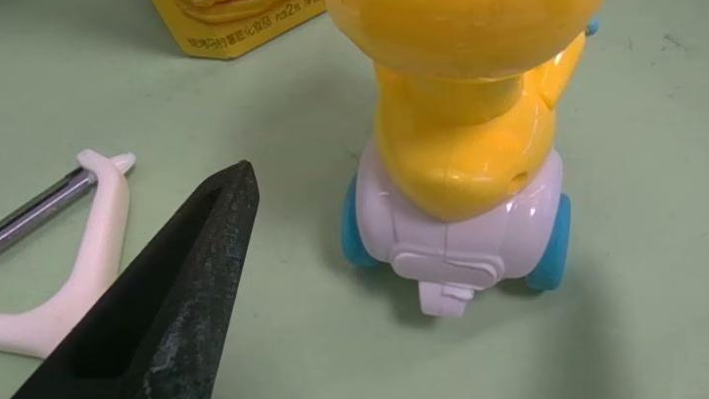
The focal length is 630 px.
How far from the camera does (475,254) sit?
5.53 inches

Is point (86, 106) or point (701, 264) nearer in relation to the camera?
point (701, 264)

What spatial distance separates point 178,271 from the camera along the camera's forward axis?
98 millimetres

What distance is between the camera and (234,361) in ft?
0.556

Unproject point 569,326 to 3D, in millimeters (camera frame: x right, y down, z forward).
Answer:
(56, 33, 159)

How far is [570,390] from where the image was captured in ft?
0.495

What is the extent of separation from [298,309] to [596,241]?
84 millimetres

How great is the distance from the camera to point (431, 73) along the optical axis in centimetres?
10.2

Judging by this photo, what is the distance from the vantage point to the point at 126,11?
24.1cm

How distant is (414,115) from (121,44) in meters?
0.140

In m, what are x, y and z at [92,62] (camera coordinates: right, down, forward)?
(-0.088, -0.047, 0.230)

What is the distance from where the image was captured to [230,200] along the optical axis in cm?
11.3

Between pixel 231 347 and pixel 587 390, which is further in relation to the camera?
pixel 231 347

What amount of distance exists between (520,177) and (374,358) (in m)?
0.062

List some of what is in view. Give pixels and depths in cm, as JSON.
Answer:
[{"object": "white peeler", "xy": [11, 261], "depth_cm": 19.5}, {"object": "yellow duck toy", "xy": [460, 43], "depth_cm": 9.3}]

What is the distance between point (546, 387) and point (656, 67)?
111 mm

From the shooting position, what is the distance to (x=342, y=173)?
19.3 cm
